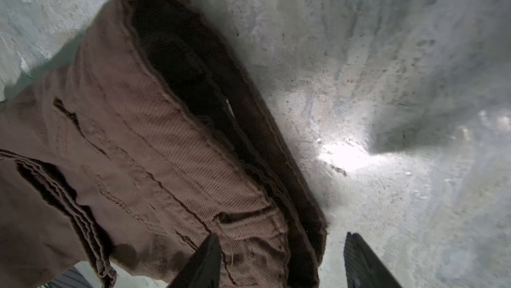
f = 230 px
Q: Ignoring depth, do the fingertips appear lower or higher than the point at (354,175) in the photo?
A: lower
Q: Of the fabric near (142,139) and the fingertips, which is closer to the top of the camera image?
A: the fabric near (142,139)
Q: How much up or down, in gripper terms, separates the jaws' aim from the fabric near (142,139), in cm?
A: up by 2.7 cm
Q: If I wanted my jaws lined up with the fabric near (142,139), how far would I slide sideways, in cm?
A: left by 6.5 cm
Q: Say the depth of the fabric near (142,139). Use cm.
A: 11.0 cm
